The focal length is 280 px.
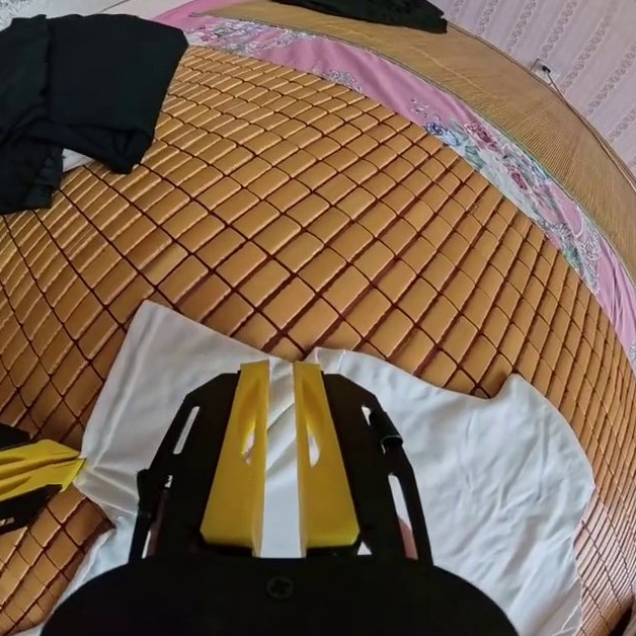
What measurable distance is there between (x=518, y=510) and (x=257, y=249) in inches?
12.54

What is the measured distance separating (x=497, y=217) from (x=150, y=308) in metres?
0.367

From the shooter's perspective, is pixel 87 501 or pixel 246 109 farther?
pixel 246 109

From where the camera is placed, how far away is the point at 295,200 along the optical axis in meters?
0.246

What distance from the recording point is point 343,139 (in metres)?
0.288

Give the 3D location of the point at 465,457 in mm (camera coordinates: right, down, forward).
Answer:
(119, 103, 189)

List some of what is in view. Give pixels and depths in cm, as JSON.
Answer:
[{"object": "bamboo-tile mat", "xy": [321, 204], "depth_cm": 24.8}]

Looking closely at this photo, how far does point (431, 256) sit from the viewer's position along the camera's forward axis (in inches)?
9.86

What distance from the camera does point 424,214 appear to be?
266mm

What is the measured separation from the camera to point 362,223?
0.248m

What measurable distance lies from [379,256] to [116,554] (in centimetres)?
31.8

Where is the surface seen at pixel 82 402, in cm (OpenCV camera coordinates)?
(-18.0, 5.9, 16.2)

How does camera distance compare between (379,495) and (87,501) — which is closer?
(379,495)

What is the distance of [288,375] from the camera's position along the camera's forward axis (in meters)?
0.190

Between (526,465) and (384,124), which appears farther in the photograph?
(384,124)

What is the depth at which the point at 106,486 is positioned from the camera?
0.143m

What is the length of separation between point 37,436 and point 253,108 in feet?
1.355

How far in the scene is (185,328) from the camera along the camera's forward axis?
0.189 m
